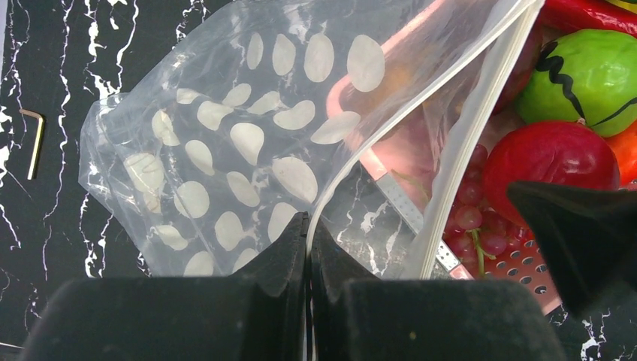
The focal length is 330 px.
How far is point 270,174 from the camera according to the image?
0.914 ft

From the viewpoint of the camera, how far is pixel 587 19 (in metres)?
0.23

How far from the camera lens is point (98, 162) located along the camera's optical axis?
0.29 metres

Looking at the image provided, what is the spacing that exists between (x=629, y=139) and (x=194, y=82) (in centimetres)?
34.5

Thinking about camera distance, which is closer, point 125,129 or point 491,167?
point 491,167

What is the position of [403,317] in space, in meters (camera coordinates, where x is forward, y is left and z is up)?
(0.031, -0.009, -0.013)

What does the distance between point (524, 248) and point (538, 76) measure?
12.6 cm

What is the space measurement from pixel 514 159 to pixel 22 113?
0.41m

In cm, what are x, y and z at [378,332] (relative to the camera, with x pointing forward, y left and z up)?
(3.0, -0.6, -1.4)

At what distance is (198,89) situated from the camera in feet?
0.94

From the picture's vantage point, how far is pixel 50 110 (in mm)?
293

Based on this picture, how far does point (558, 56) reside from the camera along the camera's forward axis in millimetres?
218

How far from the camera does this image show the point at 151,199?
0.964ft

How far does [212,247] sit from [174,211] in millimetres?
48

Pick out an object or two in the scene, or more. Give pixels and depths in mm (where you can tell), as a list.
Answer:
- zip-top bag (225, 150): 285 mm
- zipper (469, 135)

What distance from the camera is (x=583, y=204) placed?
0.14 metres

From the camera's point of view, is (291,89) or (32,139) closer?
(291,89)

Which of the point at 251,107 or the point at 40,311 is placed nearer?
the point at 251,107
